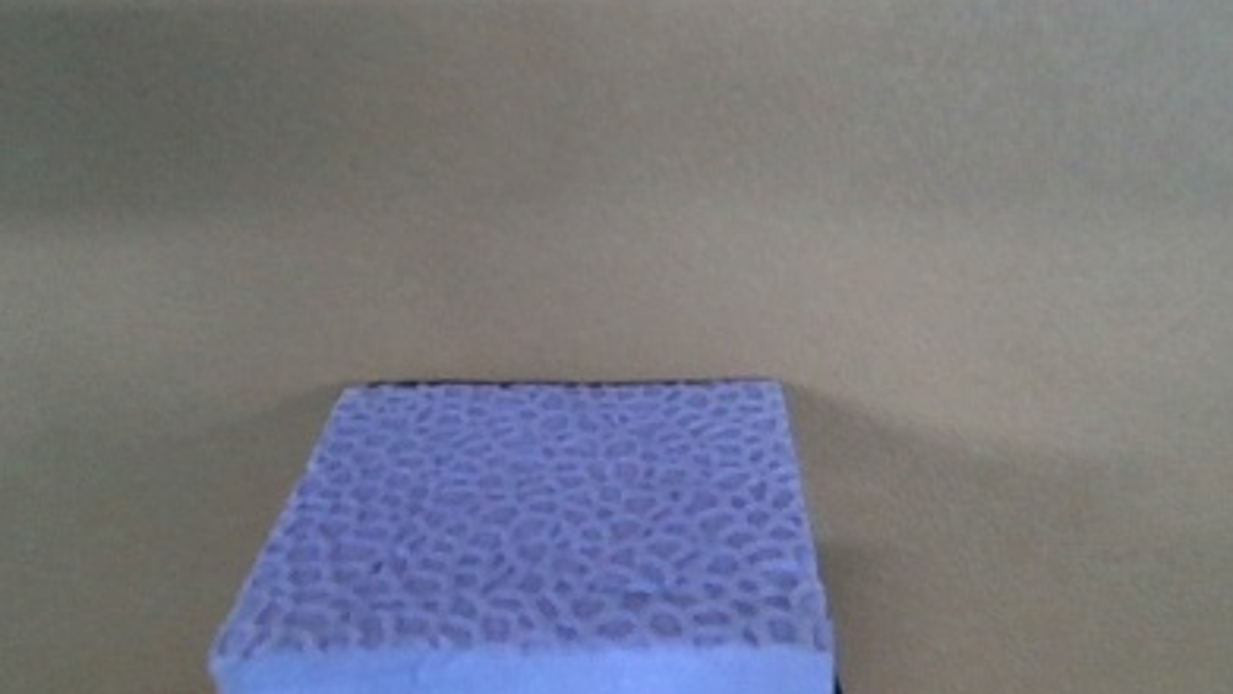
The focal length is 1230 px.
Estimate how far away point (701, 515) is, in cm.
13.2
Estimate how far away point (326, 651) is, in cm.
11.0
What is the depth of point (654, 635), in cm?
11.2
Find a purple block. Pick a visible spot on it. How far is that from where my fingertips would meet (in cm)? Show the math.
Where the fingertips would meet: pixel (557, 657), depth ≈ 16.4 cm
Purple block: pixel (528, 641), depth ≈ 11.1 cm
Forward = object depth - fingertip depth = 11.1 - 16.4 = -5.3 cm
Right of the fingertips ≈ 0.1 cm
Down from the fingertips ≈ -2.1 cm
Distance = sqrt(forward^2 + right^2 + down^2) = sqrt((-5.3)^2 + 0.1^2 + (-2.1)^2) = 5.7 cm
